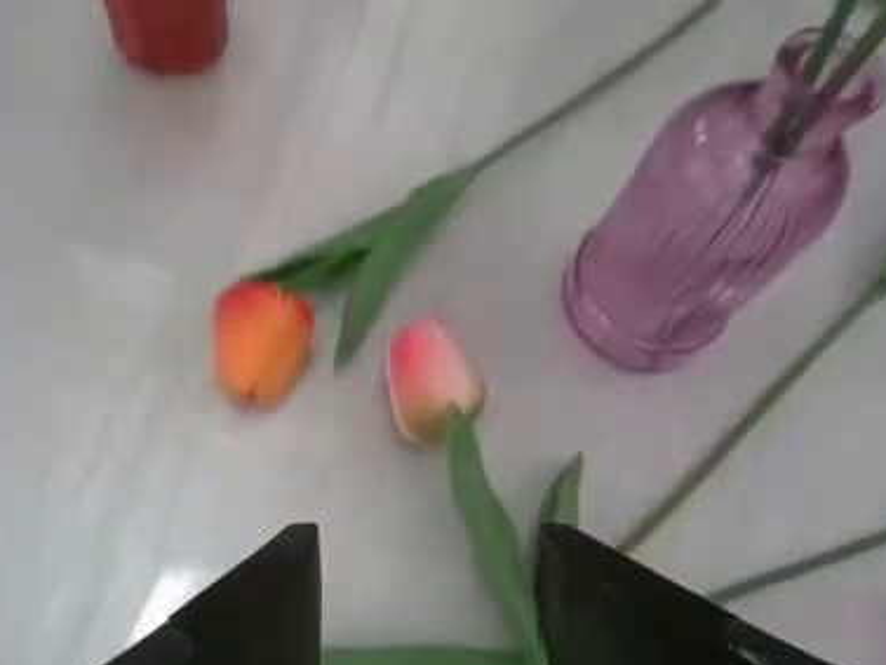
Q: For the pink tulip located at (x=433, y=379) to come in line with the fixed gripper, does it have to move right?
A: nope
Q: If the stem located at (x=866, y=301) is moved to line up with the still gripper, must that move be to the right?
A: nope
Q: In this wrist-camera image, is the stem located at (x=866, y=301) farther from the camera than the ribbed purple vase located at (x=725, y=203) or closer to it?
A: farther
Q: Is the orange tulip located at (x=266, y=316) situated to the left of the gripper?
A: yep
